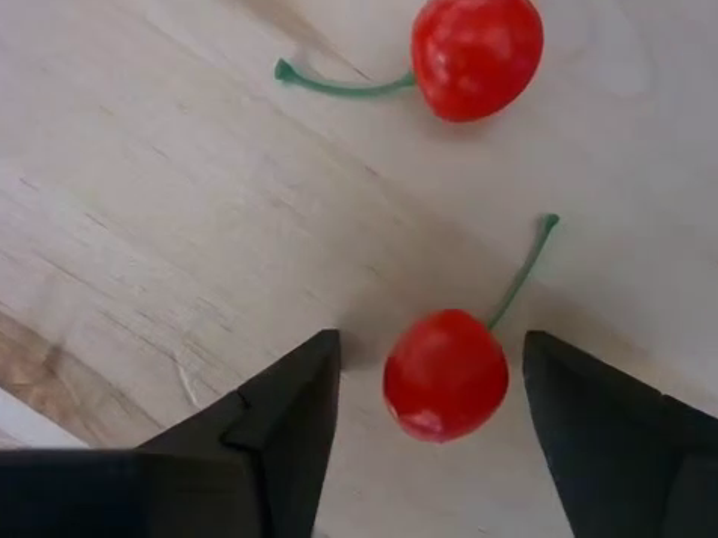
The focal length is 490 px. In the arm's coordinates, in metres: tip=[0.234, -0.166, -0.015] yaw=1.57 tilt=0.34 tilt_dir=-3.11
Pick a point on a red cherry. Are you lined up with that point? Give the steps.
Red cherry: at (445, 371)
Where the gripper would land: (442, 356)
Gap right in the image ≈ -0.001 m
Gap up in the image ≈ 0.001 m
Image right, in the arm's axes = (cos(yaw), sin(yaw)) = (cos(1.57), sin(1.57)) = (0.001, 1.000)
Image up, in the arm's axes = (-sin(yaw), cos(yaw)) = (-1.000, 0.001)
Move = gap right × image right + gap up × image up = -0.001 × (0.001, 1.000) + 0.001 × (-1.000, 0.001) = (-0.001, -0.001) m
New position = tip + move = (0.234, -0.166) + (-0.001, -0.001) = (0.233, -0.167) m
Distance to move = √((-0.001)² + (-0.001)²) = 0.001 m
Lined up (within 0.02 m)? 0.001 < 0.02, so yes
